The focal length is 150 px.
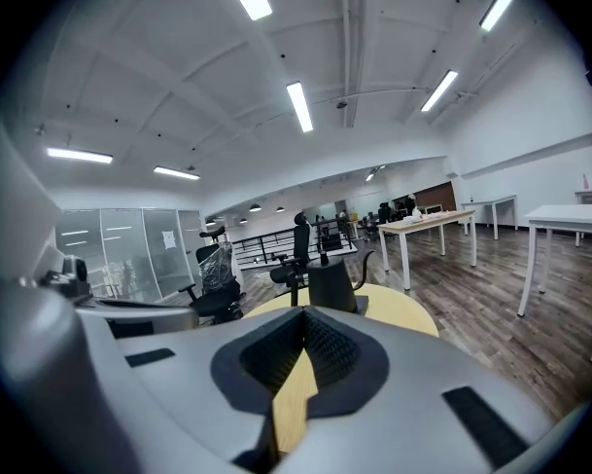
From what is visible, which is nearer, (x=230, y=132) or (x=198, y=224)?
(x=230, y=132)

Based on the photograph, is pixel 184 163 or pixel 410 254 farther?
pixel 184 163

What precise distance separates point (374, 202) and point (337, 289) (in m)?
5.70

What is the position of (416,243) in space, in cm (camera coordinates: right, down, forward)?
(300.9, 17.6, 303.5)

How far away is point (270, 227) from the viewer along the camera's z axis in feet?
19.81

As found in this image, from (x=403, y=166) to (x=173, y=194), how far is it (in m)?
8.31

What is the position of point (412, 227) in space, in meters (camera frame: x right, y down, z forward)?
(1.337, -0.110, 1.411)

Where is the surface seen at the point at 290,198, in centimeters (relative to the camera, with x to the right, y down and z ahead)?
(-23.7, -155.4, 574.6)

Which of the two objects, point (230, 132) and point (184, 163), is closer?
point (230, 132)

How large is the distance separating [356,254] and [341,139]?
3202mm

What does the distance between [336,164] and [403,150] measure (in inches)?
77.61

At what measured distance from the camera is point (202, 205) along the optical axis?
4.89 metres

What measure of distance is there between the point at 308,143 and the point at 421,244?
4.03 m

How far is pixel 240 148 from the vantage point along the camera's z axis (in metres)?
3.92

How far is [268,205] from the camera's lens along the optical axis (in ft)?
19.32

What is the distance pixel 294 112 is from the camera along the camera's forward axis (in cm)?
229.4

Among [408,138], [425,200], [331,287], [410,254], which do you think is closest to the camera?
[331,287]

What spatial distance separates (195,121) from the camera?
8.199 ft

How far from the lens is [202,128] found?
2.81m

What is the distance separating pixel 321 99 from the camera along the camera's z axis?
251.5cm

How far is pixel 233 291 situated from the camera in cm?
163.8

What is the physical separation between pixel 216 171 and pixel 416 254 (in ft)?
20.75

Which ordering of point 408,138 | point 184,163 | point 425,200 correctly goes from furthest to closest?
point 425,200 > point 184,163 > point 408,138
